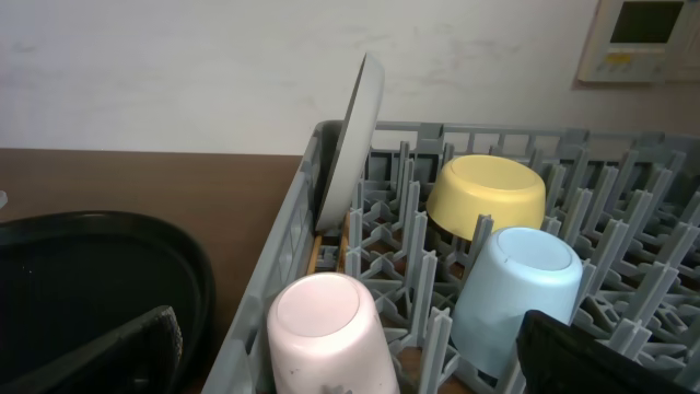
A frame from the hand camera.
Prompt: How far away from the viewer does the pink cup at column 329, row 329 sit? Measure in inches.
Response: 6.9 in.

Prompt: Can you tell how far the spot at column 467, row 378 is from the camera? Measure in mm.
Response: 249 mm.

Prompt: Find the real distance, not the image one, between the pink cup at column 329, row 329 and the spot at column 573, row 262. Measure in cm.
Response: 15.3 cm.

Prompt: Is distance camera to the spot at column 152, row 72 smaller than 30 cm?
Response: No.

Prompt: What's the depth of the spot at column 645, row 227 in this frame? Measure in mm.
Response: 416 mm.

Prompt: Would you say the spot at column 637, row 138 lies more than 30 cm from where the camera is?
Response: Yes.

